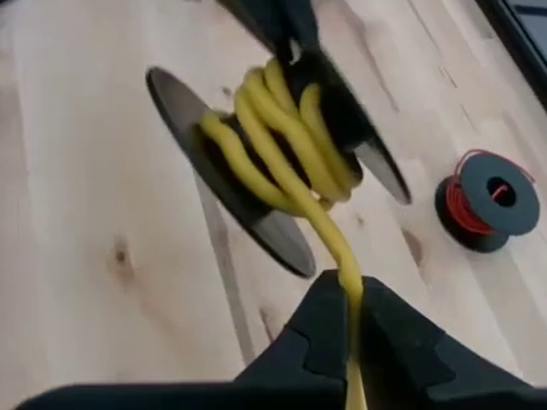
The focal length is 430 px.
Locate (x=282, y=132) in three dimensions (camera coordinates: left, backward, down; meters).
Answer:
(-0.003, -0.114, -0.019)

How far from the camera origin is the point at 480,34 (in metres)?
0.432

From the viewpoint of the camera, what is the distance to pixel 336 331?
0.239ft

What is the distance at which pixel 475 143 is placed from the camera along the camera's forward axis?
13.93 inches

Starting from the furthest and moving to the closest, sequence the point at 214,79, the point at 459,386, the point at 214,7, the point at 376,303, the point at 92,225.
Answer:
1. the point at 214,7
2. the point at 214,79
3. the point at 92,225
4. the point at 376,303
5. the point at 459,386

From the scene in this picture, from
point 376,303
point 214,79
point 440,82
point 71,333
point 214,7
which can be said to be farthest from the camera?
point 440,82

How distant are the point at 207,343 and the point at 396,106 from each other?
0.774 feet

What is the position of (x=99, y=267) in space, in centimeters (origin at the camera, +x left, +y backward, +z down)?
(9.0, -23.2, 3.3)

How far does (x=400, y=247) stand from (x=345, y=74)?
0.150 meters

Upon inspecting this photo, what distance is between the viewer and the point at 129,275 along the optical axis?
234mm

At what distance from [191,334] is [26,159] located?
0.435ft

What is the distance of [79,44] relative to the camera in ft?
0.962

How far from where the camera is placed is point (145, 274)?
9.32 inches

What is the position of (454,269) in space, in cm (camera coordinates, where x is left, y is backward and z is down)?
(-12.5, -29.0, 4.4)

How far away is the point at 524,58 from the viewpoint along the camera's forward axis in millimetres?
421

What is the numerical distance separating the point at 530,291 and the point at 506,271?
0.91 inches

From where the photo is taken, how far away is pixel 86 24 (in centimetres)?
30.2

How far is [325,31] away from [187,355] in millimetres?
279

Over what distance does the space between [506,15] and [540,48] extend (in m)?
0.052

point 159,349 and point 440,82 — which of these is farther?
point 440,82

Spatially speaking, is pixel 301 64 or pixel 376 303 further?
pixel 301 64

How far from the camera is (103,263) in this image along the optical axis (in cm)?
23.4

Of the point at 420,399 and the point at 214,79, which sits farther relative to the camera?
the point at 214,79
